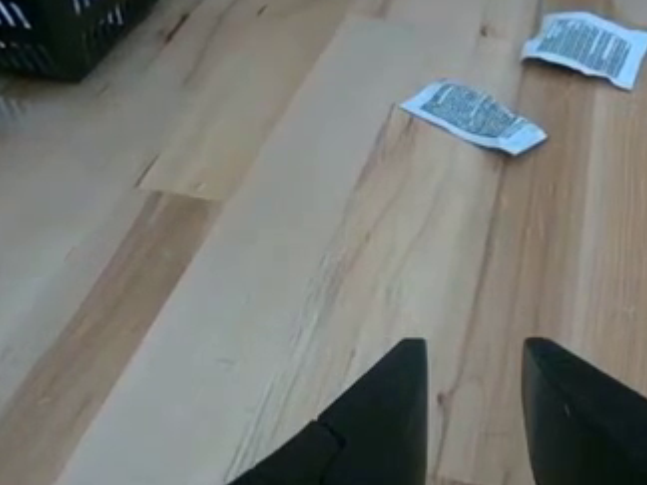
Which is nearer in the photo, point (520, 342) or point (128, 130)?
point (520, 342)

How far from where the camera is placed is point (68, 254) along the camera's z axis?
24.5cm

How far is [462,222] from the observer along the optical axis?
237 millimetres

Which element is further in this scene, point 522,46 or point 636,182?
point 522,46

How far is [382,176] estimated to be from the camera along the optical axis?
25.8cm

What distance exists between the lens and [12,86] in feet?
1.054

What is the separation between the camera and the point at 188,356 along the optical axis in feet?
0.688

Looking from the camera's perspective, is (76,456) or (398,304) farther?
(398,304)

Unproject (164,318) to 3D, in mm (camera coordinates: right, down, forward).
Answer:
(-51, 25, 221)

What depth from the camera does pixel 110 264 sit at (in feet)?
0.786

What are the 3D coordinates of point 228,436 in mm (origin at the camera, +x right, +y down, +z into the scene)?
(-26, 55, 189)

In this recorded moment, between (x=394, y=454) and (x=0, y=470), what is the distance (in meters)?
0.162

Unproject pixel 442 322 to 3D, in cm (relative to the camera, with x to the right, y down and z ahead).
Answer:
(3.9, 2.6, 20.8)

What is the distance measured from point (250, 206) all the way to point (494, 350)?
0.108 meters

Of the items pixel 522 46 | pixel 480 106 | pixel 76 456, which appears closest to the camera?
pixel 76 456

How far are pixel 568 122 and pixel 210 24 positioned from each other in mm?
190

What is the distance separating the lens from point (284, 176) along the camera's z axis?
26.3 centimetres

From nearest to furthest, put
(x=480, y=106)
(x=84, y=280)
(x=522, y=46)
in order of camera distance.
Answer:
(x=84, y=280) < (x=480, y=106) < (x=522, y=46)

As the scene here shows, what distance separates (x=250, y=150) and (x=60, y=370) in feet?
0.371

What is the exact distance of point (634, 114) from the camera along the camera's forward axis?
27.1 centimetres

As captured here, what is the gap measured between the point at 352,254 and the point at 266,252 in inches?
1.21

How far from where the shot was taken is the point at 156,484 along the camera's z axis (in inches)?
7.17

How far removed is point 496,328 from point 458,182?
7.1 cm
